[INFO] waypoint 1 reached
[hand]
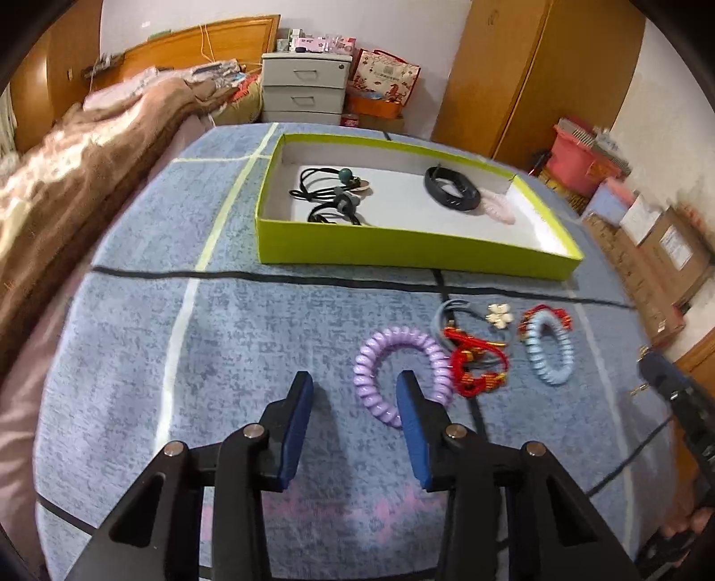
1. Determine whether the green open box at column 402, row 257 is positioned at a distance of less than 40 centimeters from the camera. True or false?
true
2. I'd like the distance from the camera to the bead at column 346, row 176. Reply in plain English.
The camera is 22 centimeters from the bead at column 346, row 176.
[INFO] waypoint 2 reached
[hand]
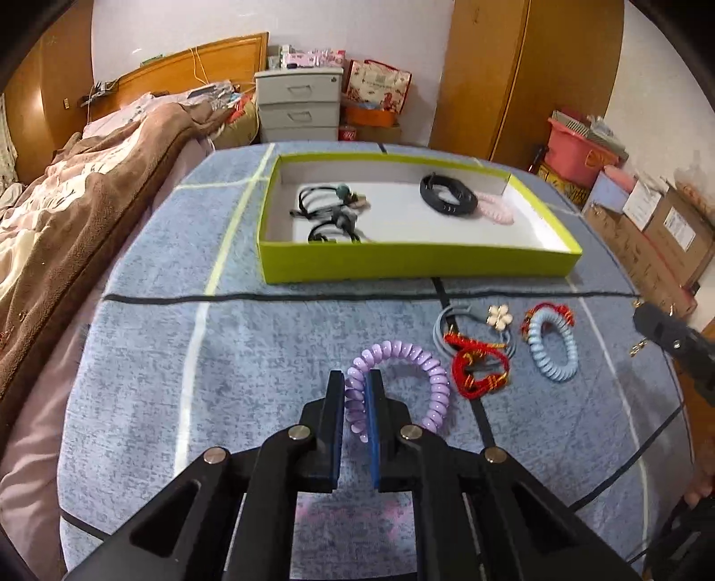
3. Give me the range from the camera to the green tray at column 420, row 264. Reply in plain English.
It's roughly 17 centimeters from the lens.
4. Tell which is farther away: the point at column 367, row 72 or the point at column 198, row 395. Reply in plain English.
the point at column 367, row 72
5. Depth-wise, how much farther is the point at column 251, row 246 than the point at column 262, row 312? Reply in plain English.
by 4 centimeters
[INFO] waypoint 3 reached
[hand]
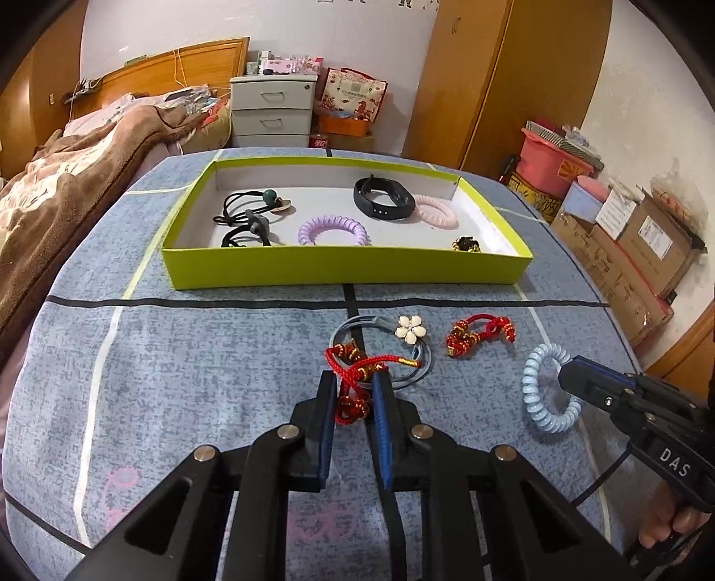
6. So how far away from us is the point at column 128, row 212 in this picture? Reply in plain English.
The depth is 20 centimeters.
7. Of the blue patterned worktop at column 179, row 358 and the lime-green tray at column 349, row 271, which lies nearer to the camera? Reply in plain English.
Looks like the blue patterned worktop.
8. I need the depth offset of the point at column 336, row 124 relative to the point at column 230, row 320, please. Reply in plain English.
Roughly 112 centimeters farther from the camera.
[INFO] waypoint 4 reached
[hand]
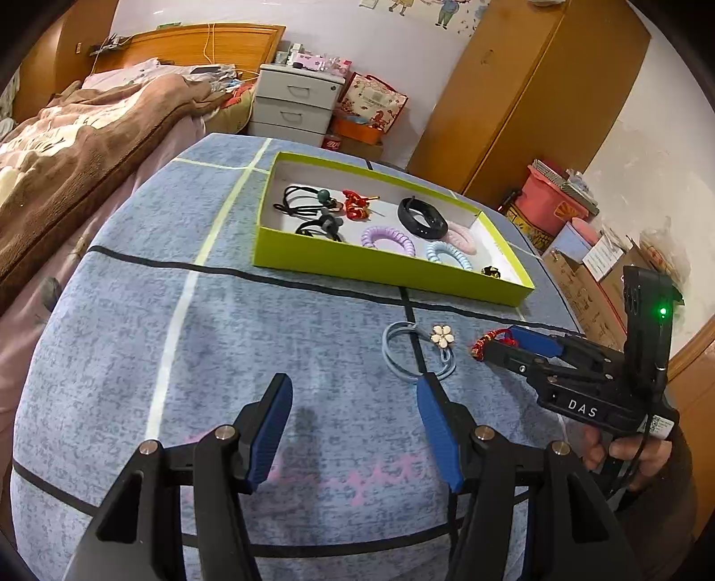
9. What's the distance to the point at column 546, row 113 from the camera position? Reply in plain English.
Its depth is about 69 centimeters.
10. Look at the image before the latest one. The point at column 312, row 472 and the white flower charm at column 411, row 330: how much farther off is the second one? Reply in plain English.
The white flower charm at column 411, row 330 is farther by 8 centimeters.
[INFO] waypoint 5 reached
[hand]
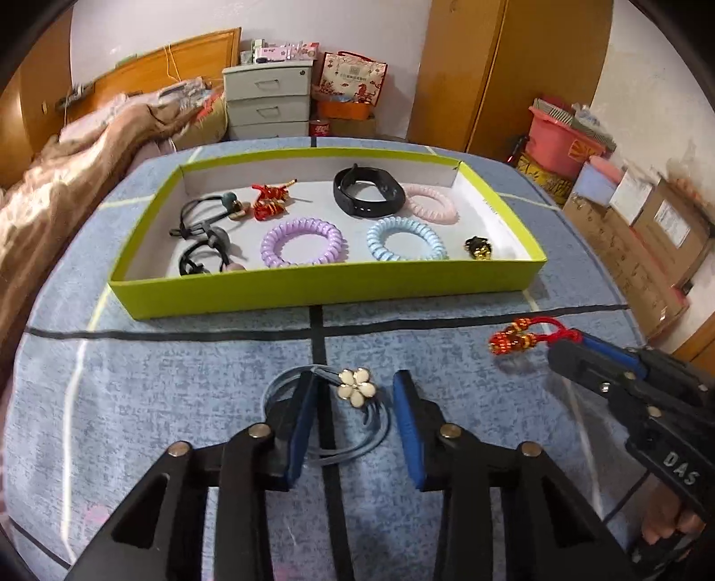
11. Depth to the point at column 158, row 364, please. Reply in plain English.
It's about 12 centimeters away.
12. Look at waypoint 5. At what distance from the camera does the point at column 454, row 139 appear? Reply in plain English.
Estimated at 92 centimeters.
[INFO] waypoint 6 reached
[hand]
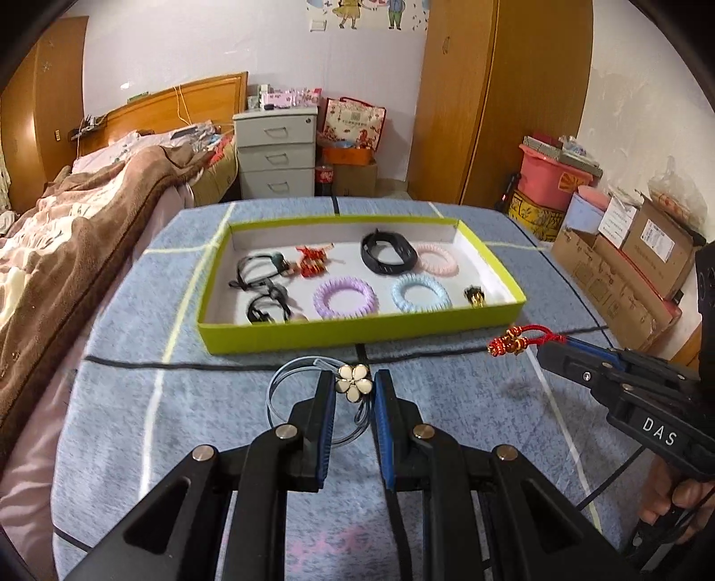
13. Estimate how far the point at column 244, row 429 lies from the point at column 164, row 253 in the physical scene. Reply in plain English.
Approximately 25 centimeters.
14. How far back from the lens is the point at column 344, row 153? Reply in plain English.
That's 138 centimeters.
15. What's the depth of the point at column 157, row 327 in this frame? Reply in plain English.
The point at column 157, row 327 sits about 20 centimeters away.
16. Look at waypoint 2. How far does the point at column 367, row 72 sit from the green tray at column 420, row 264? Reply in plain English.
About 155 centimeters, straight-line.
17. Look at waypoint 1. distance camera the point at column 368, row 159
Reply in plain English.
That's 25 centimeters.
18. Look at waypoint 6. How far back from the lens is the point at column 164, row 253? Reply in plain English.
Close to 28 centimeters.
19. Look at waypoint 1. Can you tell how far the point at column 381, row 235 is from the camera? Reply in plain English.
Estimated at 15 centimeters.
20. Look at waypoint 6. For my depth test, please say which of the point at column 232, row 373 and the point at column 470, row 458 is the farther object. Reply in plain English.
The point at column 232, row 373 lies farther out.
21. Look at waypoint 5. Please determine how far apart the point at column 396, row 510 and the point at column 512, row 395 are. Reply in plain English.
Looks like 9 centimeters.
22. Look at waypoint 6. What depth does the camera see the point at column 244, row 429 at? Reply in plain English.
About 15 centimeters from the camera.
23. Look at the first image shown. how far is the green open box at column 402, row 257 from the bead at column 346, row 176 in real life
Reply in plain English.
roughly 10 centimeters
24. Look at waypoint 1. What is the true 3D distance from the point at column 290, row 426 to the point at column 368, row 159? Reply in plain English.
My estimate is 26 centimeters.
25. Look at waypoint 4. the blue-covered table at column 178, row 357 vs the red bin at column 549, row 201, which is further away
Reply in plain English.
The more distant is the red bin.
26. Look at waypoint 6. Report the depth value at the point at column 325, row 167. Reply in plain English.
Maybe 137 centimeters.
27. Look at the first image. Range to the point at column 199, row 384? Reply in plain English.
The depth is 11 centimeters.
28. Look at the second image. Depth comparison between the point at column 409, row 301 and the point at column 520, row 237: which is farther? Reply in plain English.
The point at column 520, row 237 is deeper.
